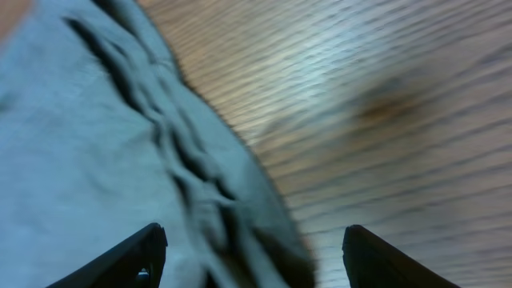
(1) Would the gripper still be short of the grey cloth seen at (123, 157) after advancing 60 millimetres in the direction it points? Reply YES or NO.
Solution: YES.
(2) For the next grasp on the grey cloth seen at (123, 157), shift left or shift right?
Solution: Left, no doubt.
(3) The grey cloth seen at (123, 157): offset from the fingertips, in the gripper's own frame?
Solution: The gripper should go 103 millimetres left, 24 millimetres down and 108 millimetres forward.
